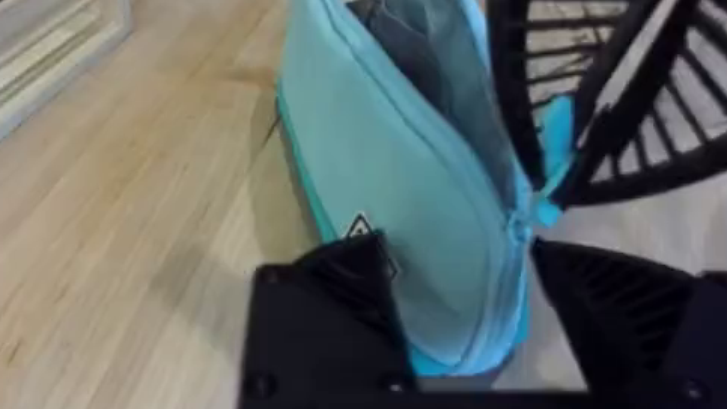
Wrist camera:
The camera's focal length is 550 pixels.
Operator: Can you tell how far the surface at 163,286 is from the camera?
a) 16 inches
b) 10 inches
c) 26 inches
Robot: b)
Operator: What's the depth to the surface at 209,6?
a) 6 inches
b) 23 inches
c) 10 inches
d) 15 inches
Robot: d)
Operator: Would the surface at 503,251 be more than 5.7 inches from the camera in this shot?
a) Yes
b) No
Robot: a)
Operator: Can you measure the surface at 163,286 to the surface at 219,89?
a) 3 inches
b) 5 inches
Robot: b)
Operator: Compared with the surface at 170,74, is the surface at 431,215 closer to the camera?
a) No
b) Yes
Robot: b)
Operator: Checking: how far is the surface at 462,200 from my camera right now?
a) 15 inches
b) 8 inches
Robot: b)
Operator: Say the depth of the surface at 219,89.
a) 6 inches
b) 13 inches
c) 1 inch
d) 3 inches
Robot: b)
